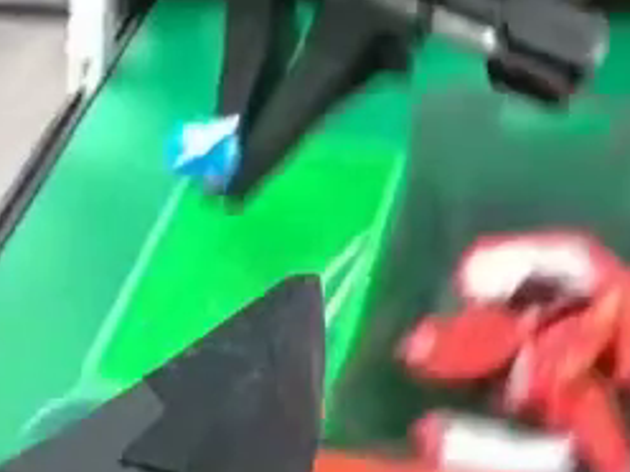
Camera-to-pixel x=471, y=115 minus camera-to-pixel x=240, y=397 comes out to 34 centimetres.
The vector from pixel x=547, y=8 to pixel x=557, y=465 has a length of 20 centimetres.
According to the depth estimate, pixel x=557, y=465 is 34 centimetres from the camera.
